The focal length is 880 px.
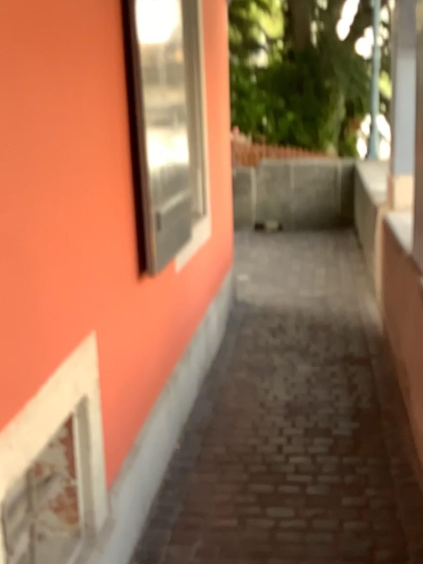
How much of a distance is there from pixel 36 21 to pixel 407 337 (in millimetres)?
2183

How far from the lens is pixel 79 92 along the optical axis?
2.39 metres

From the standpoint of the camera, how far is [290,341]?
4962 mm

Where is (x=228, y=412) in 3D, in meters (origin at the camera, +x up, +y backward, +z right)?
(-0.59, -3.95, 0.08)

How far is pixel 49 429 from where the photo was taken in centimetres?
213

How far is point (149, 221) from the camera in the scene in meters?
3.17

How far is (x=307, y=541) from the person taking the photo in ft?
9.20

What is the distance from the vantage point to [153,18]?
10.7 ft

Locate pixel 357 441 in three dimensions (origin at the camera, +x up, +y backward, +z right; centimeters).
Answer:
(-66, -358, 60)

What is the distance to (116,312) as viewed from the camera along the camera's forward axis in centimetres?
276

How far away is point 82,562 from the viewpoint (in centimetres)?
239

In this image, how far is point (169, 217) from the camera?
11.3 ft

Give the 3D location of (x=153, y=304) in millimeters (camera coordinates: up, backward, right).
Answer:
(-86, -3347, -218)
